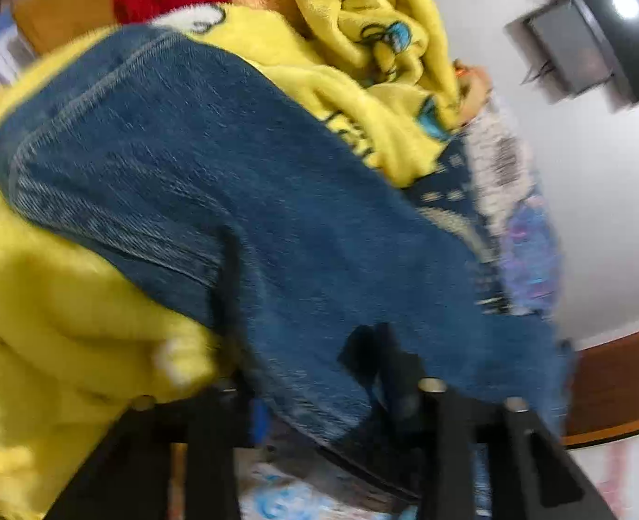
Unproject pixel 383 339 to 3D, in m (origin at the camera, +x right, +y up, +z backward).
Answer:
(0.023, -0.028, -0.097)

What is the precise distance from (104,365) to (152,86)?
3.94 inches

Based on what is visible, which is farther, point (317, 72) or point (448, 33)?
point (448, 33)

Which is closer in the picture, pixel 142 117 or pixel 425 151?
pixel 142 117

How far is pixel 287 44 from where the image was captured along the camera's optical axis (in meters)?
0.149

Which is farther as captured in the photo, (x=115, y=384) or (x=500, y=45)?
(x=500, y=45)

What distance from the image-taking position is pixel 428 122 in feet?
0.622

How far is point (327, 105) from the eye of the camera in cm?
14.7

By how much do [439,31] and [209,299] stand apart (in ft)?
0.871

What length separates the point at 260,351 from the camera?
0.079 meters

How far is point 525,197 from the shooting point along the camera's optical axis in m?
0.451

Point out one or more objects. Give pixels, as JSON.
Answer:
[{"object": "yellow fleece blanket", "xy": [51, 323]}]

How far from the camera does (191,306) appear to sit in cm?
8.3

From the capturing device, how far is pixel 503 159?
1.243ft

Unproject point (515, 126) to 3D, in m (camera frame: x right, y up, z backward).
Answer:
(0.375, 0.259, -0.408)

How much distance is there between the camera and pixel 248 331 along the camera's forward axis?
8.0 cm

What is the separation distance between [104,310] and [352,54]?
0.217 m

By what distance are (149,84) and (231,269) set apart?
78mm
